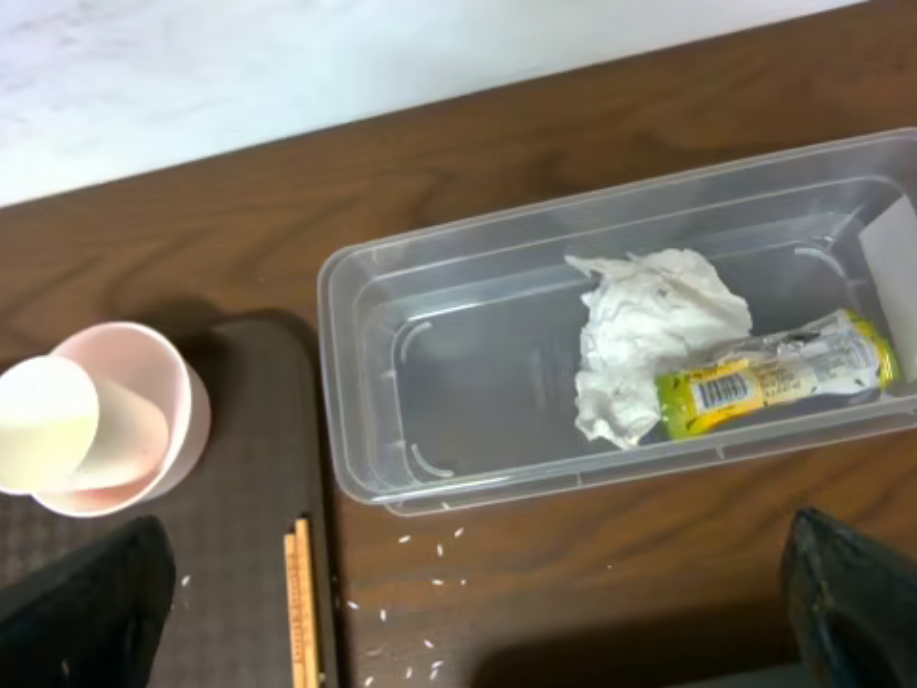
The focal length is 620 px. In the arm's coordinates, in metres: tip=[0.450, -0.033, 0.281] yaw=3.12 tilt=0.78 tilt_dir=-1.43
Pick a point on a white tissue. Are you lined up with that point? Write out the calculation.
White tissue: at (667, 312)
Going straight down, the gripper lands at: (540, 561)
Offset right in the image ≈ 0.080 m
Offset up in the image ≈ 0.139 m
Image right, in the arm's axes = (cos(yaw), sin(yaw)) = (cos(3.12), sin(3.12)) = (-1.000, 0.022)
Image up, in the arm's axes = (-sin(yaw), cos(yaw)) = (-0.022, -1.000)
Move = offset right × image right + offset up × image up = 0.080 × (-1.000, 0.022) + 0.139 × (-0.022, -1.000) = (-0.083, -0.137) m
Goal = tip + move = (0.450, -0.033) + (-0.083, -0.137) = (0.367, -0.170) m
Distance to move = √((-0.083)² + (-0.137)²) = 0.160 m
Lined up (within 0.02 m)? 0.160 ≥ 0.02, so no
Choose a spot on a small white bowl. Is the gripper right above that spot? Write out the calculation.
Small white bowl: at (123, 352)
Going straight down, the gripper lands at: (540, 561)
Offset right in the image ≈ -0.263 m
Offset up in the image ≈ 0.124 m
Image right, in the arm's axes = (cos(yaw), sin(yaw)) = (cos(3.12), sin(3.12)) = (-1.000, 0.022)
Image up, in the arm's axes = (-sin(yaw), cos(yaw)) = (-0.022, -1.000)
Move = offset right × image right + offset up × image up = -0.263 × (-1.000, 0.022) + 0.124 × (-0.022, -1.000) = (0.260, -0.130) m
Goal = tip + move = (0.450, -0.033) + (0.260, -0.130) = (0.710, -0.163) m
Distance to move = √(0.260² + (-0.130)²) = 0.291 m
Lined up (within 0.02 m)? 0.291 ≥ 0.02, so no
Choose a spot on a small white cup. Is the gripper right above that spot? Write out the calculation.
Small white cup: at (69, 432)
Going straight down, the gripper lands at: (540, 561)
Offset right in the image ≈ -0.251 m
Offset up in the image ≈ 0.064 m
Image right, in the arm's axes = (cos(yaw), sin(yaw)) = (cos(3.12), sin(3.12)) = (-1.000, 0.022)
Image up, in the arm's axes = (-sin(yaw), cos(yaw)) = (-0.022, -1.000)
Move = offset right × image right + offset up × image up = -0.251 × (-1.000, 0.022) + 0.064 × (-0.022, -1.000) = (0.250, -0.070) m
Goal = tip + move = (0.450, -0.033) + (0.250, -0.070) = (0.700, -0.103) m
Distance to move = √(0.250² + (-0.070)²) = 0.260 m
Lined up (within 0.02 m)? 0.260 ≥ 0.02, so no
